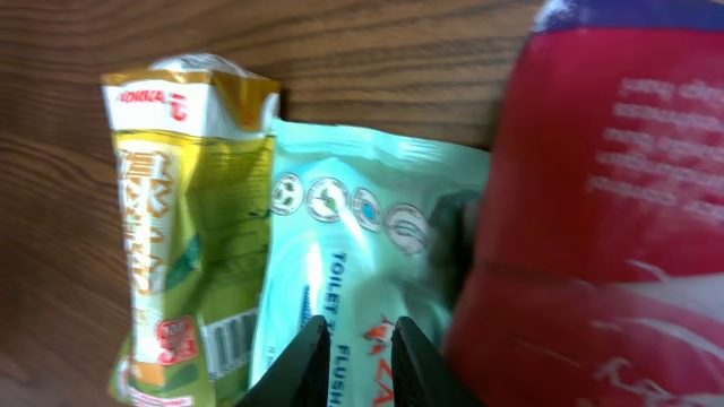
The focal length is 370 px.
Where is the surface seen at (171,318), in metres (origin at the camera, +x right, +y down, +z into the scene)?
(-0.060, 0.038, 0.117)

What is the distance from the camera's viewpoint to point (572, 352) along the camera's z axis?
0.198 ft

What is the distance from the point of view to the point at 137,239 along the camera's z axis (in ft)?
0.385

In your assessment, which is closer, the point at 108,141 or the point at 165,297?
the point at 165,297

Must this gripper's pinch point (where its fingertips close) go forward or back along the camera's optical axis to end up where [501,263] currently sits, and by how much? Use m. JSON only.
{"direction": "back", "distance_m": 0.024}

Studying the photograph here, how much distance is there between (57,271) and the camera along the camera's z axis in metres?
0.234

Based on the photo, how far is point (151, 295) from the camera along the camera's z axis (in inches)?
4.55

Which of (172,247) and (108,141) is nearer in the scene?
(172,247)

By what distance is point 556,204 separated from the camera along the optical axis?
64 mm

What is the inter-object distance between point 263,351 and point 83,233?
0.165 metres

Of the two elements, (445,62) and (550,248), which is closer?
(550,248)

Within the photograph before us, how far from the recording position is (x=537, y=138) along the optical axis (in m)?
0.068

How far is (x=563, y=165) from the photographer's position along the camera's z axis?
64 mm

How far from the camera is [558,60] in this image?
0.067 m

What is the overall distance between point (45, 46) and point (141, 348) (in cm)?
21.9

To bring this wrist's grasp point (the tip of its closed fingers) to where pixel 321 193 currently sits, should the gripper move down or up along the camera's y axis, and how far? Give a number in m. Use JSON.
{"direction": "up", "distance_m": 0.037}

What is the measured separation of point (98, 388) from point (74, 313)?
4.9 centimetres

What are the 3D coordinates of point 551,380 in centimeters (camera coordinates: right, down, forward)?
(3.3, 3.0, 6.2)

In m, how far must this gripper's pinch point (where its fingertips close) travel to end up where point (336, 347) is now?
0.022

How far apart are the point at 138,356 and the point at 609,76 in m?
0.146

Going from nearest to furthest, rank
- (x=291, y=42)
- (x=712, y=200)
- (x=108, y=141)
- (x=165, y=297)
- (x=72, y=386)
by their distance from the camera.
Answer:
(x=712, y=200) < (x=165, y=297) < (x=291, y=42) < (x=108, y=141) < (x=72, y=386)

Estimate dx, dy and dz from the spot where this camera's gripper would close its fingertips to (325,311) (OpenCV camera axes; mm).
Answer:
(-10, -1, 20)

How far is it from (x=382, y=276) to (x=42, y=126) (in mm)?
253

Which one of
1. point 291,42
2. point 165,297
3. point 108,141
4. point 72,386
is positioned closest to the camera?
point 165,297

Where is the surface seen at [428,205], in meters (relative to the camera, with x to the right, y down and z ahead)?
(0.020, 0.001, 0.106)

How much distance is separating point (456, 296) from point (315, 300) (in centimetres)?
4.3

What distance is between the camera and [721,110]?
0.054 metres
